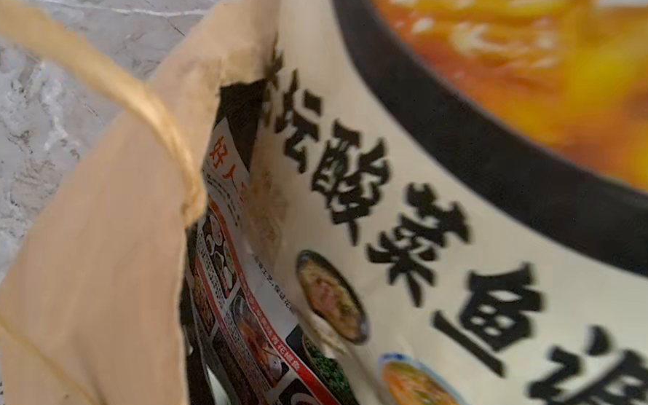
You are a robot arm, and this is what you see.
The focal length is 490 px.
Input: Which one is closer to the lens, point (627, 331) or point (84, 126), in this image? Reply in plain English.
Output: point (627, 331)
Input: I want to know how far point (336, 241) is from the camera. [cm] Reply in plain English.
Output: 10.8 centimetres, roughly.
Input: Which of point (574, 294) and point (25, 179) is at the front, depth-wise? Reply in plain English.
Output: I'd say point (574, 294).
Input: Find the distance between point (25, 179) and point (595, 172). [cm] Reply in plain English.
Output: 41.2 centimetres
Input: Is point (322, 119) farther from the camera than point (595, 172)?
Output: Yep
